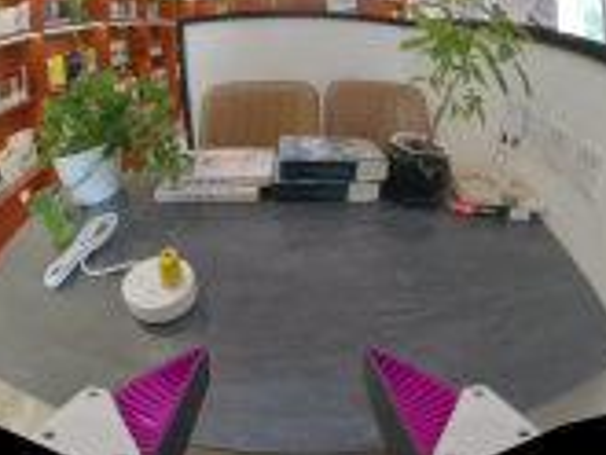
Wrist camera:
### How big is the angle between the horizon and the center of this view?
Approx. 35 deg.

